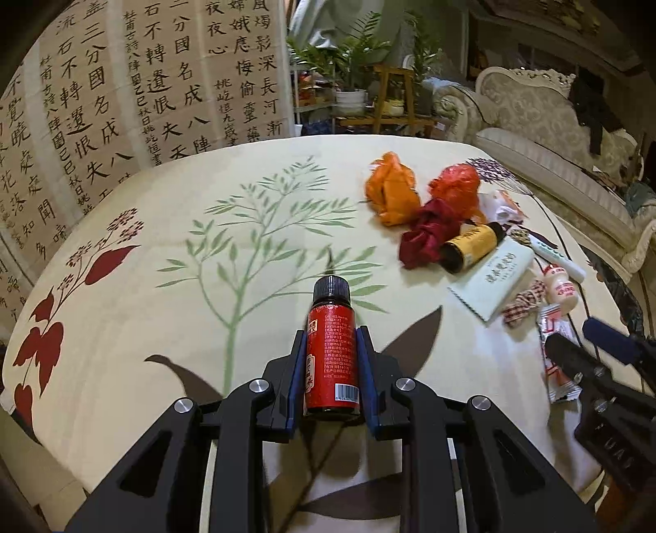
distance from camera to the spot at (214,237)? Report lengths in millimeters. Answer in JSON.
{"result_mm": 211}

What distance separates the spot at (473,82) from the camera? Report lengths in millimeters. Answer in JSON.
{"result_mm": 2884}

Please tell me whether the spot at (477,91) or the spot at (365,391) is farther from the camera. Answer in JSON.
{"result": "spot at (477,91)"}

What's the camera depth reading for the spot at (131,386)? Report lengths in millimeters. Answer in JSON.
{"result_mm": 113}

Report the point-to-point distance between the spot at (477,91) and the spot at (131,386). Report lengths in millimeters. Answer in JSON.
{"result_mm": 2595}

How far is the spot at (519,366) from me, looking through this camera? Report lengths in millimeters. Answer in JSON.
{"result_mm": 117}

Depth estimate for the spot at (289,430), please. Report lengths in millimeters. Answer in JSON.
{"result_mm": 65}

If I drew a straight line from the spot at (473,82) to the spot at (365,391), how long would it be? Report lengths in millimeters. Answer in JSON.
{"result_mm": 5075}

